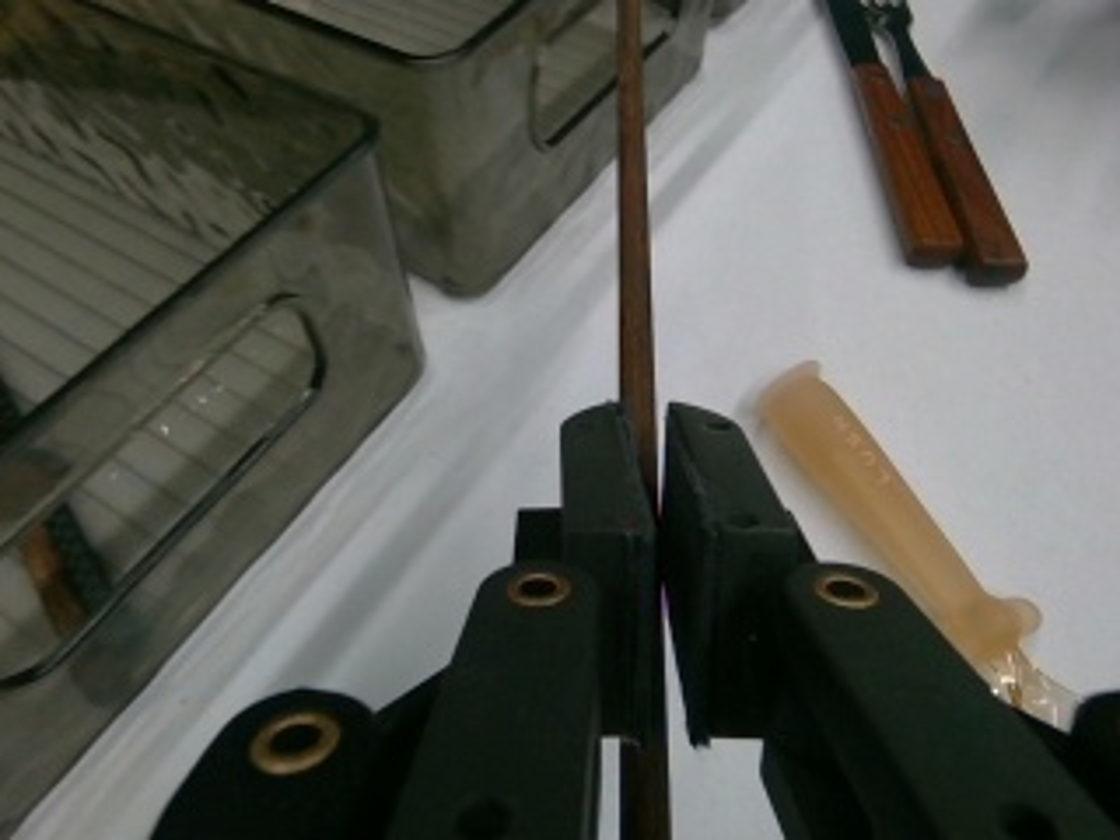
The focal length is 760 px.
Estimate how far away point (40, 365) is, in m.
0.21
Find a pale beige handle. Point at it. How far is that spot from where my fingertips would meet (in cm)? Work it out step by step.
Where the fingertips would meet: pixel (646, 462), depth ~ 11.2 cm
Pale beige handle: pixel (810, 421), depth ~ 18.6 cm
Ahead = object depth - fingertip depth = 18.6 - 11.2 = 7.4 cm
Right of the fingertips ~ 4.7 cm
Down from the fingertips ~ -0.6 cm
Total distance = sqrt(ahead**2 + right**2 + down**2) = sqrt(7.4**2 + 4.7**2 + (-0.6)**2) = 8.8 cm
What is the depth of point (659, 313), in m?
0.22
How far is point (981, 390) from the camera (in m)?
0.21
